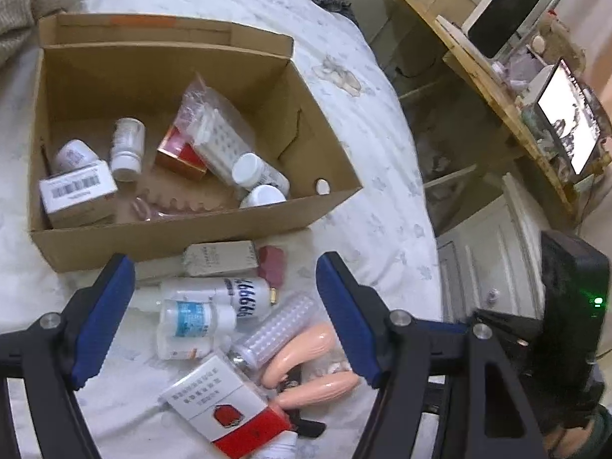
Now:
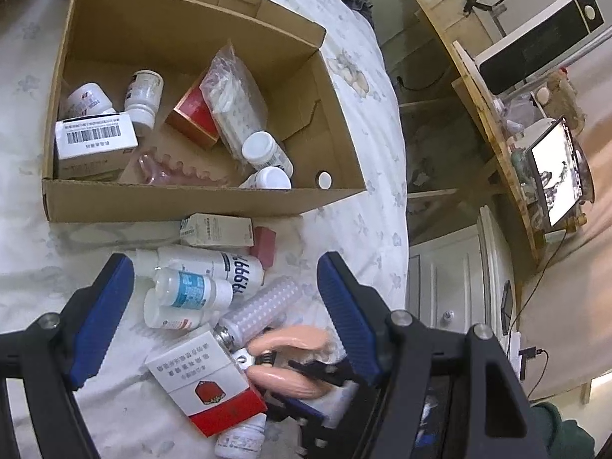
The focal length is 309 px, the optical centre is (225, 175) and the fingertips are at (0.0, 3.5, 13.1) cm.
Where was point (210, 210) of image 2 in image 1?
[206, 239]
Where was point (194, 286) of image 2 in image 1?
[194, 314]
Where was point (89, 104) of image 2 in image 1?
[75, 159]
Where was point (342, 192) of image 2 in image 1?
[341, 194]
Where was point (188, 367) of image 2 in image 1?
[202, 393]
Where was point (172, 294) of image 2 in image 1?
[173, 323]
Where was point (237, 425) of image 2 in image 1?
[263, 446]
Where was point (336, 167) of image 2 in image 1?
[330, 171]
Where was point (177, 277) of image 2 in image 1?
[176, 307]
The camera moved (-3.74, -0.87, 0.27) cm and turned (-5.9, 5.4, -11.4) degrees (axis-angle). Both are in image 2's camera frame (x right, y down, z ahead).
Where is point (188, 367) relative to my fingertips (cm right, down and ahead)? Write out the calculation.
In image 1: (202, 393)
Lens distortion: too large to triangulate
Depth ≈ 19.5 cm
Right of the camera ≈ -2.7 cm
Down from the camera ≈ 14.2 cm
From the fingertips = (right, down, depth) − fingertips = (-2.7, 14.2, 19.5) − (0.0, 3.5, 13.1) = (-2.7, 10.7, 6.4) cm
Between the fingers? no
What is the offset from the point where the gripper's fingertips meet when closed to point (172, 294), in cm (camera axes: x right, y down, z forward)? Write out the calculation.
In image 1: (173, 323)
Lens distortion: too large to triangulate
Depth ≈ 19.8 cm
Right of the camera ≈ -3.6 cm
Down from the camera ≈ 8.1 cm
From the fingertips = (right, down, depth) − fingertips = (-3.6, 8.1, 19.8) − (0.0, 3.5, 13.1) = (-3.6, 4.6, 6.7) cm
Between the fingers? no
